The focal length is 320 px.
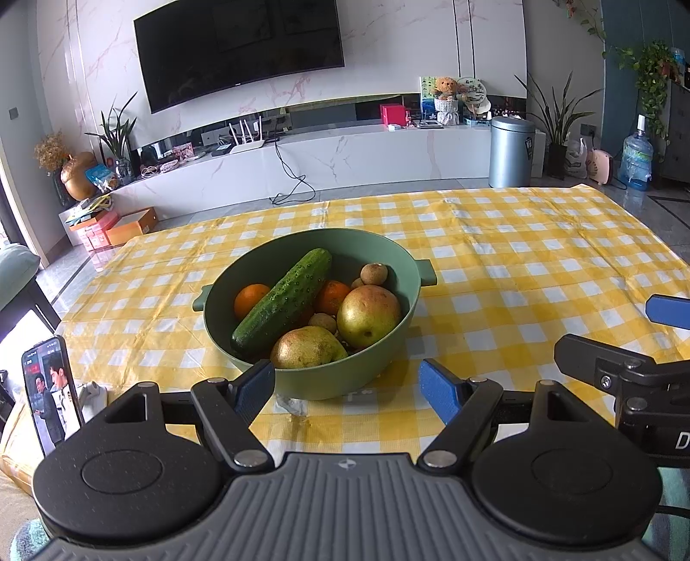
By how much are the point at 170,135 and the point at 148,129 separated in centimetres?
18.2

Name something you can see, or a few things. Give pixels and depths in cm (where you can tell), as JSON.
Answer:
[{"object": "orange", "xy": [250, 299], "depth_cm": 30.3}, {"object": "bowl", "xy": [414, 298]}, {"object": "cucumber", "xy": [283, 300], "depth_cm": 28.2}]

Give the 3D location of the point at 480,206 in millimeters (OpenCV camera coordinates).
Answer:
(249, -152, 549)

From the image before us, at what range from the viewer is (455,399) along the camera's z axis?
0.10 m

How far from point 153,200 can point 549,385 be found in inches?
85.67

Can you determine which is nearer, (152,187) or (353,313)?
(353,313)

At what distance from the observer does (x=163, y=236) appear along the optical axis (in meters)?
0.61

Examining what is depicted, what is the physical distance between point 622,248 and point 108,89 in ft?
8.66

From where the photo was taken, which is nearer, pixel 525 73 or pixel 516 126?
pixel 516 126

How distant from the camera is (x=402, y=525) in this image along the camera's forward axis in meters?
0.04

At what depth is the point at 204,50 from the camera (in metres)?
1.34

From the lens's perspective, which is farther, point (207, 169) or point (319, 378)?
point (207, 169)

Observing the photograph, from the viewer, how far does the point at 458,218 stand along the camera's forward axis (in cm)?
51.6

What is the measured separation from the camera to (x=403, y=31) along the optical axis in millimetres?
1411

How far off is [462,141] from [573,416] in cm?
187.0

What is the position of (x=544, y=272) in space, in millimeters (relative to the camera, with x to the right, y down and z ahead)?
(270, -22, 382)

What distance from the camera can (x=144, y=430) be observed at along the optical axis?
62 mm

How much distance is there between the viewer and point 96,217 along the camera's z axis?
1.58m
